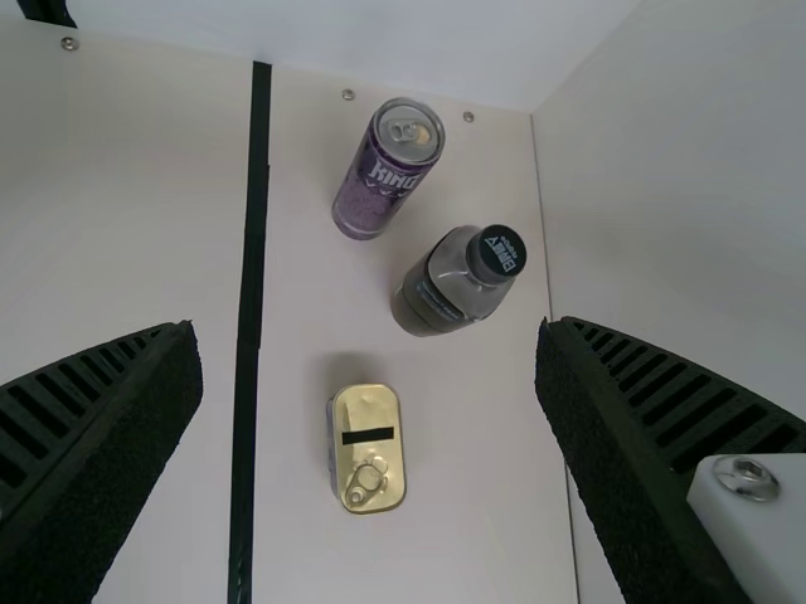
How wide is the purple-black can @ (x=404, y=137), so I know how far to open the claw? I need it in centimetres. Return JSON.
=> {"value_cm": 5.3}
